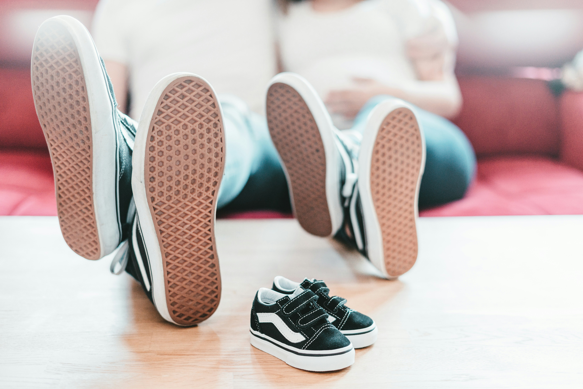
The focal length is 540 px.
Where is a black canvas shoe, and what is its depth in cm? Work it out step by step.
Pixel: (176, 199)
Endpoints: (175, 323), (180, 73)
Apparent span = √((180 - 175)² + (323 - 73)²) = 250 px
True span ≈ 28.3 cm
Distance from the camera = focal length · true span / apparent span = 540 · 28.3 / 250 = 61.1 cm
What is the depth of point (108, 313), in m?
0.674
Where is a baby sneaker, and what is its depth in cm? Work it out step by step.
Pixel: (334, 311)
Endpoints: (280, 275), (375, 339)
Apparent span = √((375 - 280)² + (339 - 275)²) = 115 px
True span ≈ 13.3 cm
Distance from the camera = focal length · true span / apparent span = 540 · 13.3 / 115 = 62.5 cm
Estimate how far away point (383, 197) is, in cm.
73.5
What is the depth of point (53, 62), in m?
0.568
